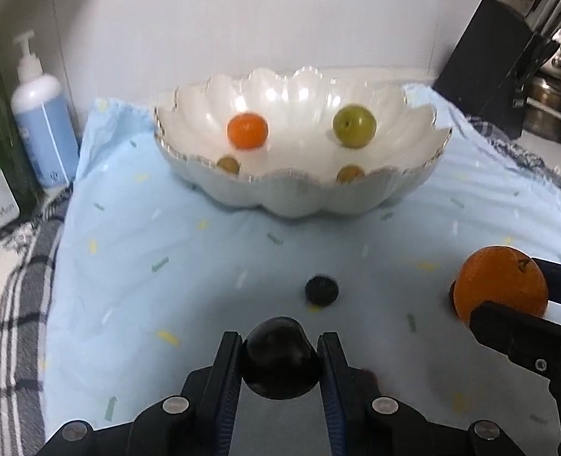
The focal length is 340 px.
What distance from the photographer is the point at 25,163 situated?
0.906ft

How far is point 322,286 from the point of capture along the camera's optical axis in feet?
0.722

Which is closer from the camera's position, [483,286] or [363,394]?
[363,394]

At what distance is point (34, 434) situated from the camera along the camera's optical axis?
5.23 inches

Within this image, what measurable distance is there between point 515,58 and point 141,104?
52.8 centimetres

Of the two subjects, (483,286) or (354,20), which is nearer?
(483,286)

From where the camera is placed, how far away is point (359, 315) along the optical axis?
0.211 m

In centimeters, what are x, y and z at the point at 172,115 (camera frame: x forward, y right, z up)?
(32.0, -10.9, 11.5)

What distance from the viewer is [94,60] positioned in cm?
31.8

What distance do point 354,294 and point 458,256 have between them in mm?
103

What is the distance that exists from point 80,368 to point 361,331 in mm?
178

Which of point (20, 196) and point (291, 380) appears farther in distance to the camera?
point (20, 196)

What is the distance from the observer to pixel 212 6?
1.131ft

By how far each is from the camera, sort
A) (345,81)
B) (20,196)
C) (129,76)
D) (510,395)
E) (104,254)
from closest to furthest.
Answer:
1. (510,395)
2. (104,254)
3. (20,196)
4. (129,76)
5. (345,81)

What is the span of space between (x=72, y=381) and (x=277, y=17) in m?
0.451

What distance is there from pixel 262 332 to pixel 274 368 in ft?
0.044

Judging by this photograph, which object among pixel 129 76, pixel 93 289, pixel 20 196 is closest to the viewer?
pixel 93 289

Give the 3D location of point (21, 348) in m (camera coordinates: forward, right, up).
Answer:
(0.177, -0.183, -0.080)

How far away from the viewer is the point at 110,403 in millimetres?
156

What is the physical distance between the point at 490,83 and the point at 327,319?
1.564 feet

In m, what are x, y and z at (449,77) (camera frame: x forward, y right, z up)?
(0.503, 0.294, 0.268)

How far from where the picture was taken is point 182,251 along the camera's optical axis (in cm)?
25.0

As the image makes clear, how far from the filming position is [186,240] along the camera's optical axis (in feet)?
0.852
